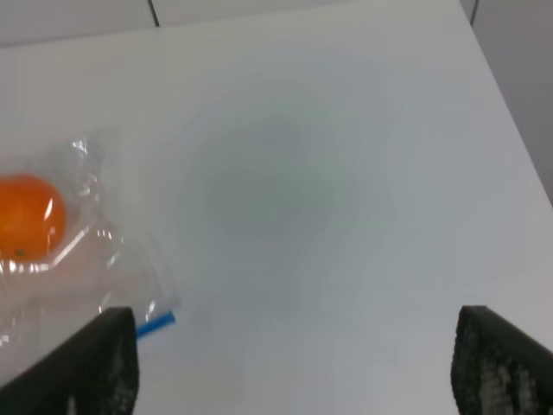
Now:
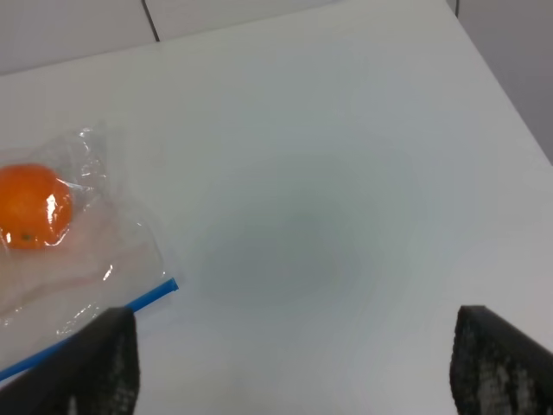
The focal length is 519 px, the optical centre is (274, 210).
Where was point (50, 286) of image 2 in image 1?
[45, 306]
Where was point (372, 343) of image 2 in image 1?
[369, 394]
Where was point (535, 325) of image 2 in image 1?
hidden
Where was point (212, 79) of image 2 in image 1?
[214, 79]
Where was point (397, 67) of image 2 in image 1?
[409, 83]
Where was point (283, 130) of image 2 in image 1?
[288, 146]
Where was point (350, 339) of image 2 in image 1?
[347, 388]
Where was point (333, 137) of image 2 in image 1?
[338, 159]
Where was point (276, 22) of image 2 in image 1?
[284, 14]
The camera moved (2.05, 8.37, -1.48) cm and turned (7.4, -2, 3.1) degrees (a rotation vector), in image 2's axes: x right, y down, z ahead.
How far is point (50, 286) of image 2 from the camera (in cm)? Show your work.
Same point in image 1: (45, 306)
Lens distortion: small
Without the rotation = (45, 306) rotated by (-7.4, 2, -3.1) degrees = (66, 388)
Parallax in y = 388 - 286 = 102 px
Pixels from centre = 388 - 210 = 178 px
Depth = (focal length * move down - pixels from centre * move ahead) / parallax = (519 * 8.37 - 178 * (-1.48)) / 102 = (4344.03 - (-263.44)) / 102 = 4607.47 / 102 = 45.2 cm
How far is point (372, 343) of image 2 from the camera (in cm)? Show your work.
Same point in image 1: (369, 394)
Lens distortion: small
Without the rotation = (369, 394) rotated by (-7.4, 2, -3.1) degrees = (406, 469)
Parallax in y = 469 - 343 = 126 px
Pixels from centre = 469 - 210 = 259 px
Depth = (focal length * move down - pixels from centre * move ahead) / parallax = (519 * 8.37 - 259 * (-1.48)) / 126 = (4344.03 - (-383.32)) / 126 = 4727.35 / 126 = 37.5 cm
